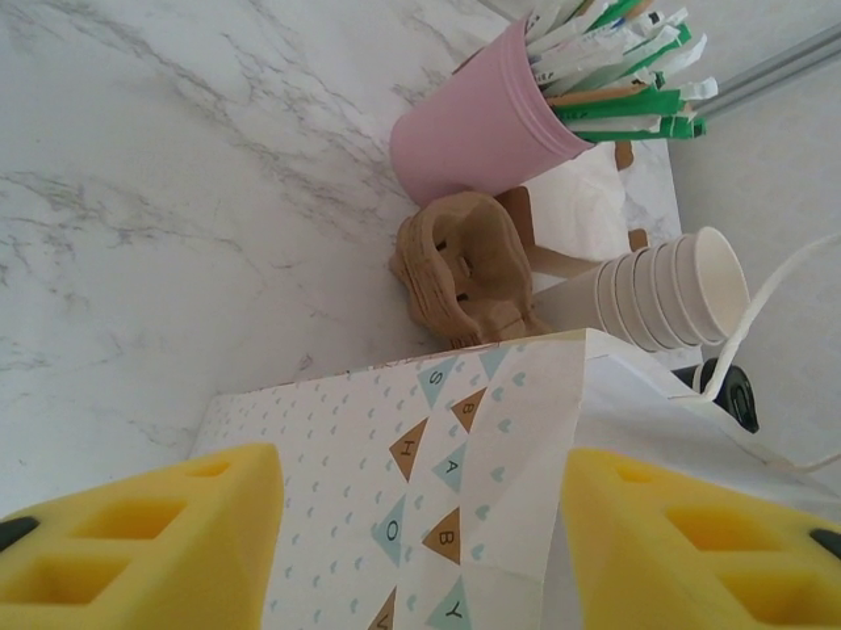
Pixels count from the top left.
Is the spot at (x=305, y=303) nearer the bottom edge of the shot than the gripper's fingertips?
No

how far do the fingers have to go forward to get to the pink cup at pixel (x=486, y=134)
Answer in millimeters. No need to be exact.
328 millimeters

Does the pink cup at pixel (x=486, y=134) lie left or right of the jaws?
Right

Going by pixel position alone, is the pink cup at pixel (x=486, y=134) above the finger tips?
Yes

